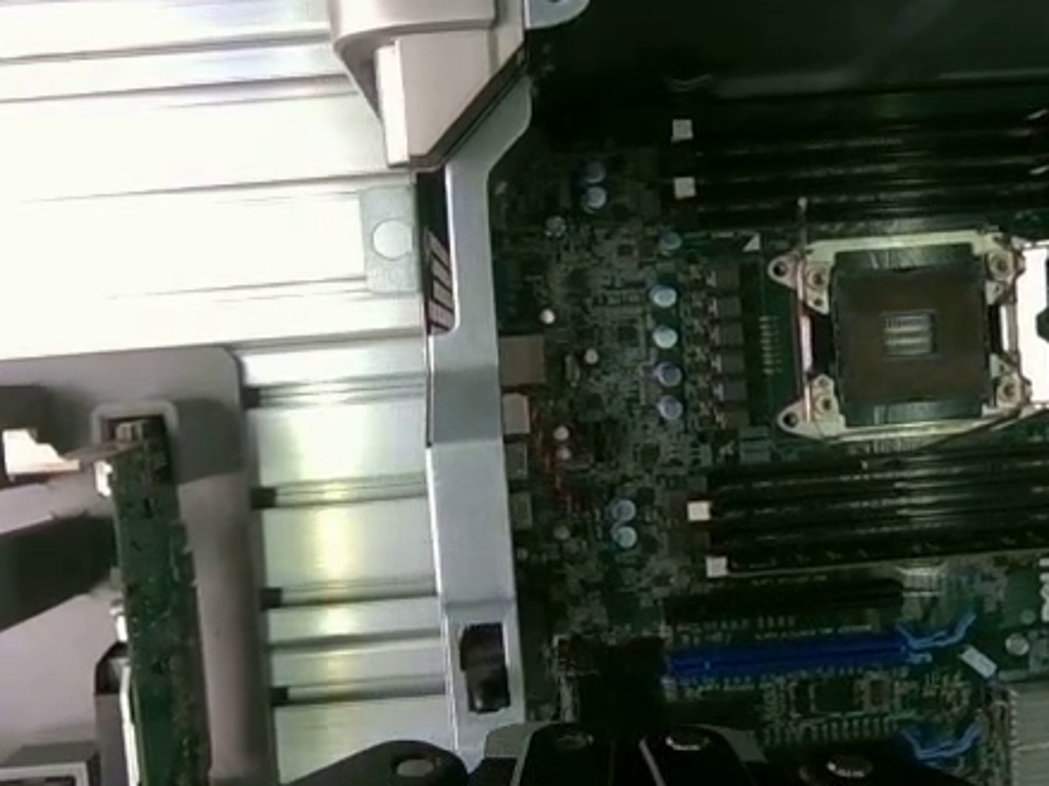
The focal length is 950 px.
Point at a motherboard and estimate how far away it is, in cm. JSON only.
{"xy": [889, 398], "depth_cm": 35.3}
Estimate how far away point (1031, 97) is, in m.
0.347
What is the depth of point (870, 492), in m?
0.354
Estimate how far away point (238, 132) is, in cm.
36.6
